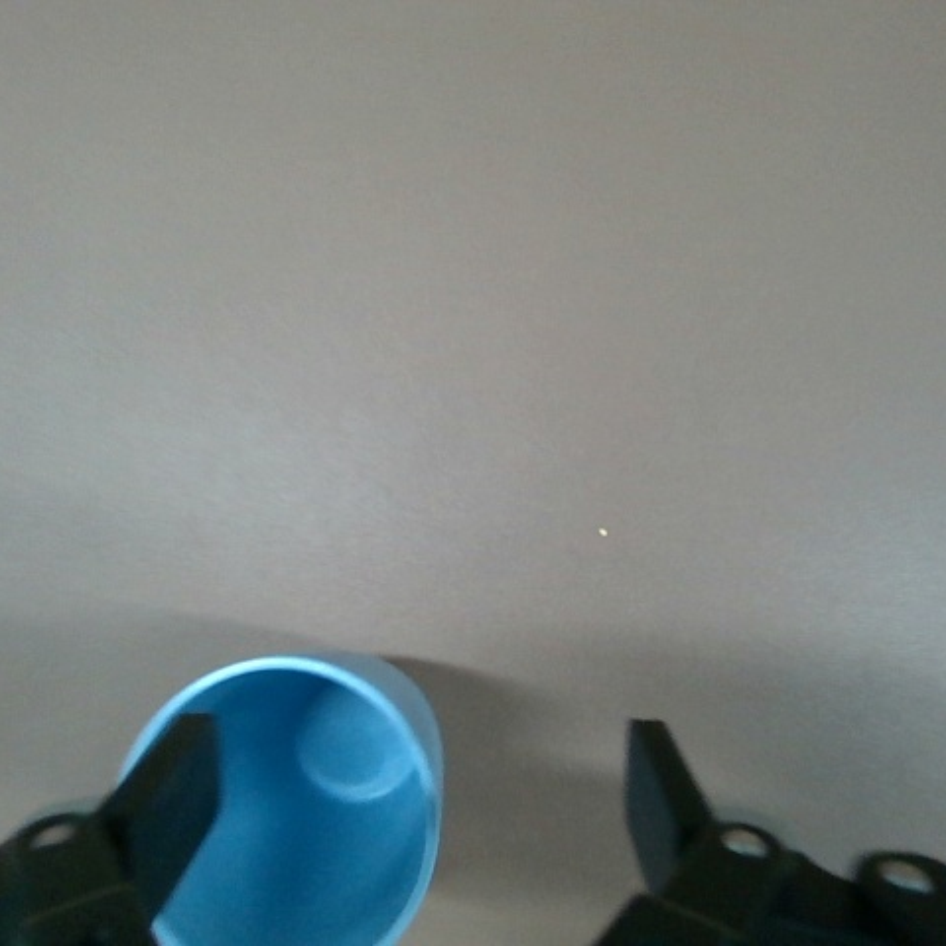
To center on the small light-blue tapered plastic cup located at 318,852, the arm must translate left.
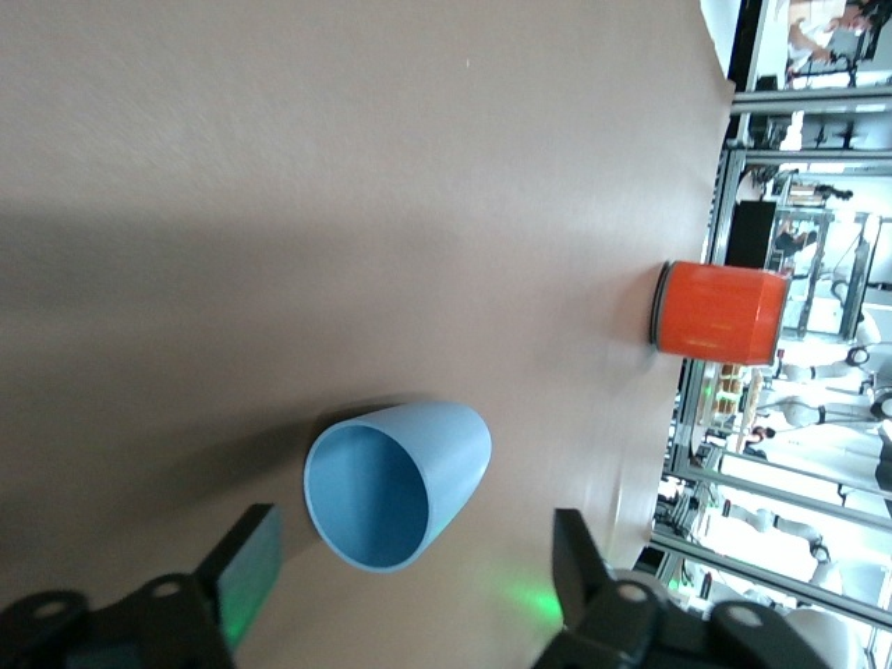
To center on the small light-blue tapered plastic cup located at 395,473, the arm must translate left.
